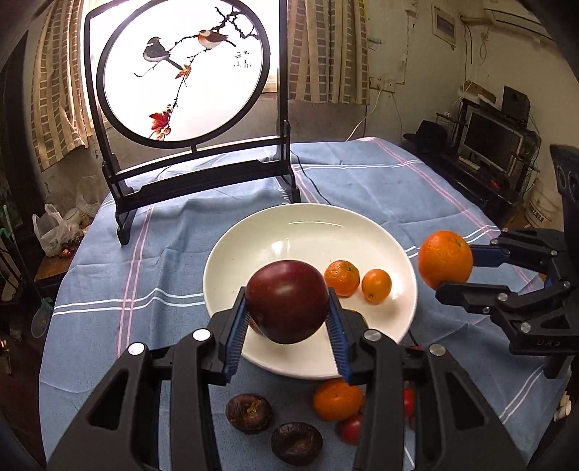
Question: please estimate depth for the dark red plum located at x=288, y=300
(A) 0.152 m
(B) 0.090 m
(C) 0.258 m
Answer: (B) 0.090 m

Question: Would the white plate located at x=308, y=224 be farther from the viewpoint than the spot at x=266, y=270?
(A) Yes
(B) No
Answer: (A) Yes

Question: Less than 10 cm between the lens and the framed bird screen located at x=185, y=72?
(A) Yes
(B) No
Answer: (B) No

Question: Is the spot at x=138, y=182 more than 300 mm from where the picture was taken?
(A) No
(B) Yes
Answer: (B) Yes

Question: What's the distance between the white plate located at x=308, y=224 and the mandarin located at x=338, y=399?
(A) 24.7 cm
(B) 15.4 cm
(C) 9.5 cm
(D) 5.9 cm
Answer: (A) 24.7 cm

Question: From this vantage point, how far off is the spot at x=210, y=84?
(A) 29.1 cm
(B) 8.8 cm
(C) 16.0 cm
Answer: (A) 29.1 cm

